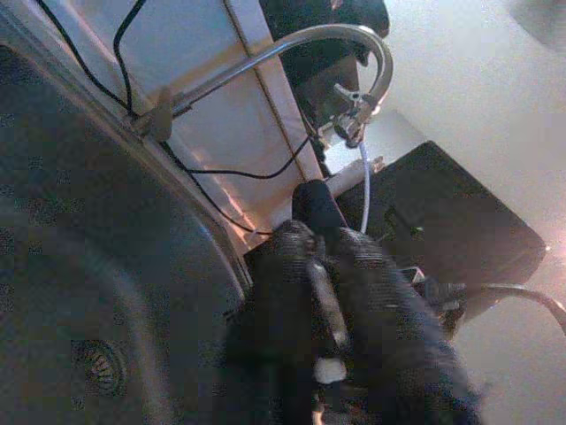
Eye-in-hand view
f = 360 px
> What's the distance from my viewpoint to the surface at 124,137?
439 mm
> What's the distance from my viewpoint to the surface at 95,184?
445 mm
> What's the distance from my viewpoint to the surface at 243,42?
478 mm
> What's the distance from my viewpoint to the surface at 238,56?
496 mm
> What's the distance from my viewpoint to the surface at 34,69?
325 mm
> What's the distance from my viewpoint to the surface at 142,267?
558 mm
